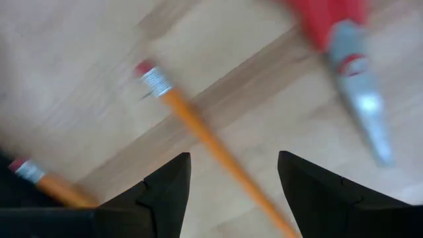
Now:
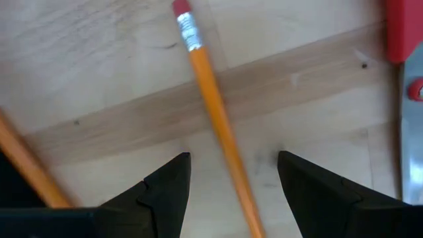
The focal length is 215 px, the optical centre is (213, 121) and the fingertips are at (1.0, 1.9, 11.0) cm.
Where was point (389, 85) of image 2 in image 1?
[324, 68]
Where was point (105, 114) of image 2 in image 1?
[121, 154]
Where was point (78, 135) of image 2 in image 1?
[108, 174]
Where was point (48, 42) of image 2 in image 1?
[64, 119]
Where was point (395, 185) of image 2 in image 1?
[362, 141]
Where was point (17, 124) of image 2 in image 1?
[66, 178]
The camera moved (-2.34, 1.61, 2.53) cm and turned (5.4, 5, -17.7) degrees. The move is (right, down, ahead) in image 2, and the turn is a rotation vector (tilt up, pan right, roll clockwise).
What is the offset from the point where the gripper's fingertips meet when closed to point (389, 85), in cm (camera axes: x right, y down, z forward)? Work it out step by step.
Match in image 1: (324, 68)
Lens distortion: small
Without the rotation = (324, 68) rotated by (-5.4, -5, 17.7) degrees = (308, 122)
Disparity in x = 308 - 389 = -81 px
Pixels from centre = 308 - 213 = 95 px
Depth = (focal length * move right - pixels from centre * move ahead) / disparity = (215 * (-2.34) - 95 * 2.53) / (-81) = (-503.1 - 240.35) / (-81) = -743.45 / (-81) = 9.2 cm
Right of the camera = (x - centre x) * depth / focal length = (389 - 213) * 9.2 / 215 = 7.5 cm
Down from the camera = (y - centre y) * depth / focal length = (85 - 121) * 9.2 / 215 = -1.5 cm
Offset = (right, down, depth) - fingertips = (7.5, -1.5, 9.2) - (1.0, 1.9, 11.0) = (6.5, -3.4, -1.8) cm
Between the fingers? no
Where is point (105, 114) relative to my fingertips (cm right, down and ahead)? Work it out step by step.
Match in image 1: (121, 154)
Lens distortion: small
Without the rotation = (121, 154) rotated by (-5.4, -5, 17.7) degrees = (87, 142)
Disparity in y = 142 - 114 = 28 px
Pixels from centre = 142 - 121 = 21 px
Depth = (focal length * move down - pixels from centre * move ahead) / disparity = (215 * 1.61 - 21 * 2.53) / 28 = (346.15 - 53.13) / 28 = 293.02 / 28 = 10.5 cm
Right of the camera = (x - centre x) * depth / focal length = (105 - 213) * 10.5 / 215 = -5.3 cm
Down from the camera = (y - centre y) * depth / focal length = (114 - 121) * 10.5 / 215 = -0.3 cm
Offset = (right, down, depth) - fingertips = (-5.3, -0.3, 10.5) - (1.0, 1.9, 11.0) = (-6.3, -2.2, -0.5) cm
Between the fingers? no
